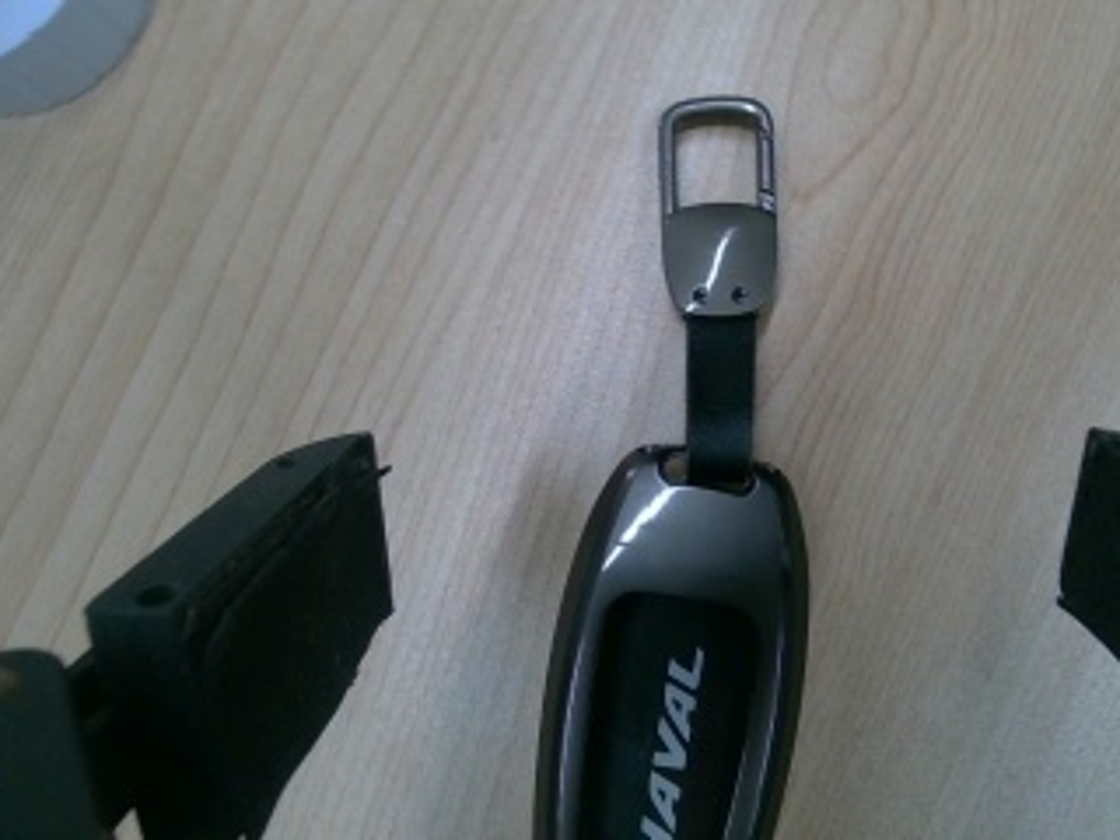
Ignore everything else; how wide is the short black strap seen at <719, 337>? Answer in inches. 0.4
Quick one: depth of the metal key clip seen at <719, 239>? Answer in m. 0.133
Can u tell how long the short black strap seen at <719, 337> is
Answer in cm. 2.9
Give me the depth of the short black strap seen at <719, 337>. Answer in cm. 13.2
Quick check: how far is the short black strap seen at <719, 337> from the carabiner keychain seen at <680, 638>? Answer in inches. 2.0
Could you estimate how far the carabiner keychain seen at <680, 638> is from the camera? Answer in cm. 12.2
